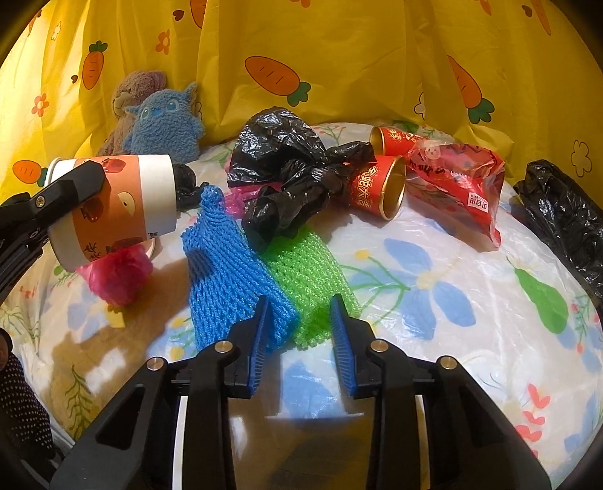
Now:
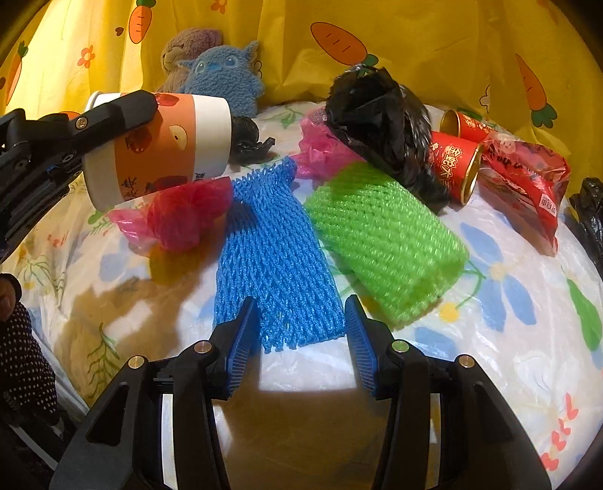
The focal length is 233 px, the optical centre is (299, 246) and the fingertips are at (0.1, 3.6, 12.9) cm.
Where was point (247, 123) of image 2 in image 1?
[183, 170]
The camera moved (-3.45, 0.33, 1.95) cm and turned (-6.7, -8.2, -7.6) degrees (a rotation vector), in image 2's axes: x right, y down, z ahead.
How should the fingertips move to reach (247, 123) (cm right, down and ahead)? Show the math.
In image 1: (183, 170)
Lens distortion: too large to triangulate
Estimated depth: about 25.5 cm
Right of the camera: about -6.5 cm
Down from the camera: about -15.3 cm
From the fingertips = (right, down, depth) - fingertips = (-6.5, -15.3, 25.5) - (0.1, 3.6, 12.9) = (-6.6, -18.9, 12.6) cm
Would closing now pinch that exact spot? no
